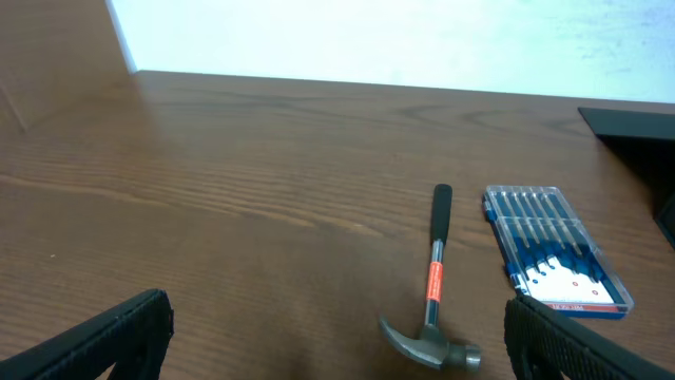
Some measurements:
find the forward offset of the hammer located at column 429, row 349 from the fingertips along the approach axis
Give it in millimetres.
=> 76 mm.
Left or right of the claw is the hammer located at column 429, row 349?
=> Right.
